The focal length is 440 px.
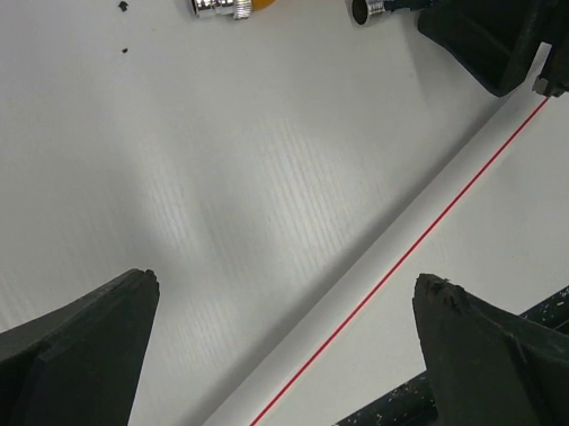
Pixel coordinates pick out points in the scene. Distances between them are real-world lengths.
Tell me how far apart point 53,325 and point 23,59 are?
16.5cm

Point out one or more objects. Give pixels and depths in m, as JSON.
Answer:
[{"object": "white tabletop", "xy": [159, 161], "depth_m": 0.234}]

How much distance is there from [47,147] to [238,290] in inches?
4.75

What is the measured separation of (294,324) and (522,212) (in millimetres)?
193

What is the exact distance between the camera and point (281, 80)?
0.256 metres

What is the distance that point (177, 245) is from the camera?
0.778ft

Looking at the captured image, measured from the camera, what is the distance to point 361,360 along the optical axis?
0.277 m

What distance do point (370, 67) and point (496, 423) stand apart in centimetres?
23.1

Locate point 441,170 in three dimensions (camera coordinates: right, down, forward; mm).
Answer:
(105, -28, 295)

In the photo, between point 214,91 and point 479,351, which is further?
point 214,91

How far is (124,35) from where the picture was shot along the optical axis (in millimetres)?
227

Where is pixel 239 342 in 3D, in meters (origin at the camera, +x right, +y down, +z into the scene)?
(-0.026, 0.073, 0.250)

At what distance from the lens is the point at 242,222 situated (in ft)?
0.818

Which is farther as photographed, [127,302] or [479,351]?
[127,302]

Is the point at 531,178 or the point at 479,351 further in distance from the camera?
the point at 531,178

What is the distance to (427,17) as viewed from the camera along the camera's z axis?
0.265m

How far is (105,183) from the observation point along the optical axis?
0.225m

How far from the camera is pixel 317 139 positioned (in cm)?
26.4
